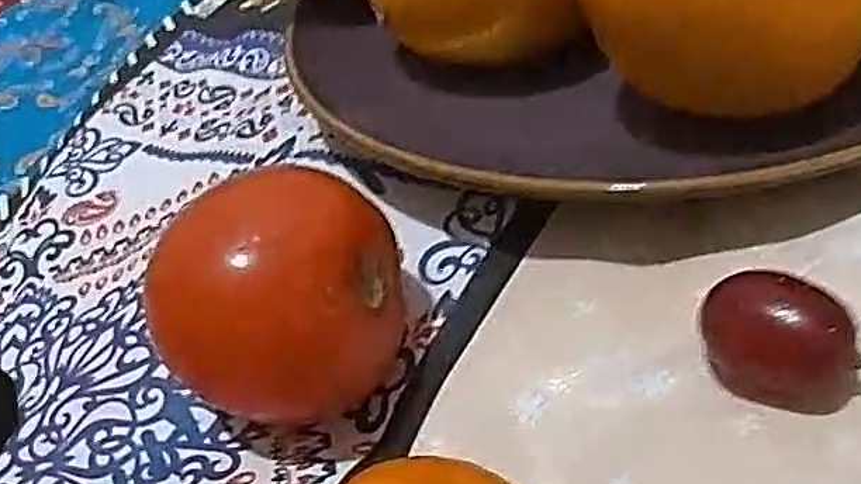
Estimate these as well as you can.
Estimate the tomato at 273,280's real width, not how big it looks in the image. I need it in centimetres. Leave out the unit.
4.4

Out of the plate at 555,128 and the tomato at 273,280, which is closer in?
tomato

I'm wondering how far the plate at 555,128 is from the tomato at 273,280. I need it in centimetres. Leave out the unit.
8.3

